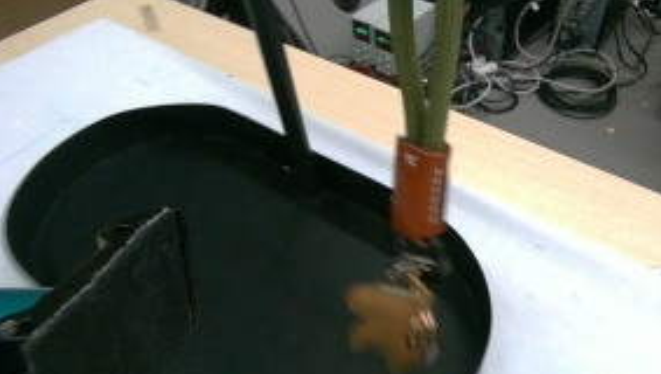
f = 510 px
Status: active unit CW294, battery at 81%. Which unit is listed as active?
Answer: The active unit is CW294.
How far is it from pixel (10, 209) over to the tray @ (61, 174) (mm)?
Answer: 45 mm
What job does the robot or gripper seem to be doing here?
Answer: Handling a keychain or lanyard over a tray
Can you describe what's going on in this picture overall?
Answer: A dark, rounded tray sits on a white sheet on a light wooden table, with a green cord hanging over it that has an orange band, metal pieces and a brown charm at its end. A black gripper part pokes in from the lower left. Behind the table there are tangled cables and some electronic equipment.
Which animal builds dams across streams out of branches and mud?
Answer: The beaver
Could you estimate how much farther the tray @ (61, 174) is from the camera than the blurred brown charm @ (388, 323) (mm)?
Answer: 138 mm
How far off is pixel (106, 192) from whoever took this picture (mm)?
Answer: 343 mm
